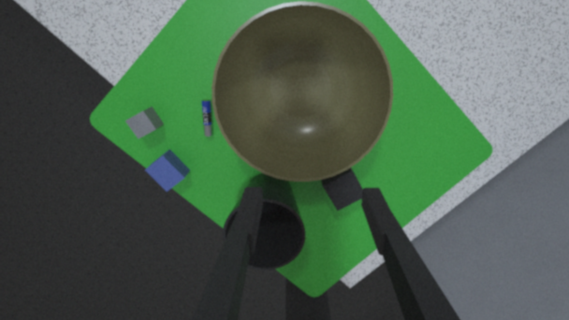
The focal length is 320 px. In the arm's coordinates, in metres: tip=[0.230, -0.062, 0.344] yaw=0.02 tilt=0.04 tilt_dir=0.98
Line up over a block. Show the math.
Block: pixel (144, 123)
Going straight down, the gripper lands at: (297, 93)
Error right in the picture ≈ -0.177 m
Error up in the picture ≈ -0.031 m
Picture right, in the arm's axes = (cos(yaw), sin(yaw)) = (cos(0.02), sin(0.02)) = (1.000, 0.020)
Picture up, in the arm's axes = (-sin(yaw), cos(yaw)) = (-0.020, 1.000)
Move = error right × picture right + error up × picture up = -0.177 × (1.000, 0.020) + (-0.031) × (-0.020, 1.000) = (-0.176, -0.035) m
New position = tip + move = (0.230, -0.062) + (-0.176, -0.035) = (0.054, -0.097) m
Length of the move = √((-0.176)² + (-0.035)²) = 0.179 m
Already lined up (within 0.02 m)? 0.179 ≥ 0.02, so no
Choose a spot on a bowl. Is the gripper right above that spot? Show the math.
Bowl: pixel (302, 91)
Going straight down, the gripper lands at: (297, 93)
Error right in the picture ≈ 0.007 m
Error up in the picture ≈ 0.003 m
Picture right, in the arm's axes = (cos(yaw), sin(yaw)) = (cos(0.02), sin(0.02)) = (1.000, 0.020)
Picture up, in the arm's axes = (-sin(yaw), cos(yaw)) = (-0.020, 1.000)
Move = error right × picture right + error up × picture up = 0.007 × (1.000, 0.020) + 0.003 × (-0.020, 1.000) = (0.007, 0.003) m
New position = tip + move = (0.230, -0.062) + (0.007, 0.003) = (0.237, -0.059) m
Length of the move = √(0.007² + 0.003²) = 0.008 m
Lined up (within 0.02 m)? 0.008 < 0.02, so yes
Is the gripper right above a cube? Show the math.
Cube: pixel (342, 189)
Going straight down, the gripper lands at: (297, 93)
Error right in the picture ≈ 0.056 m
Error up in the picture ≈ -0.111 m
Picture right, in the arm's axes = (cos(yaw), sin(yaw)) = (cos(0.02), sin(0.02)) = (1.000, 0.020)
Picture up, in the arm's axes = (-sin(yaw), cos(yaw)) = (-0.020, 1.000)
Move = error right × picture right + error up × picture up = 0.056 × (1.000, 0.020) + (-0.111) × (-0.020, 1.000) = (0.058, -0.110) m
New position = tip + move = (0.230, -0.062) + (0.058, -0.110) = (0.288, -0.172) m
Length of the move = √(0.058² + (-0.110)²) = 0.124 m
Lined up (within 0.02 m)? 0.124 ≥ 0.02, so no
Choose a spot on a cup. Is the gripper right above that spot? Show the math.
Cup: pixel (274, 225)
Going straight down, the gripper lands at: (297, 93)
Error right in the picture ≈ -0.028 m
Error up in the picture ≈ -0.166 m
Picture right, in the arm's axes = (cos(yaw), sin(yaw)) = (cos(0.02), sin(0.02)) = (1.000, 0.020)
Picture up, in the arm's axes = (-sin(yaw), cos(yaw)) = (-0.020, 1.000)
Move = error right × picture right + error up × picture up = -0.028 × (1.000, 0.020) + (-0.166) × (-0.020, 1.000) = (-0.025, -0.167) m
New position = tip + move = (0.230, -0.062) + (-0.025, -0.167) = (0.205, -0.229) m
Length of the move = √((-0.025)² + (-0.167)²) = 0.169 m
Lined up (within 0.02 m)? 0.169 ≥ 0.02, so no
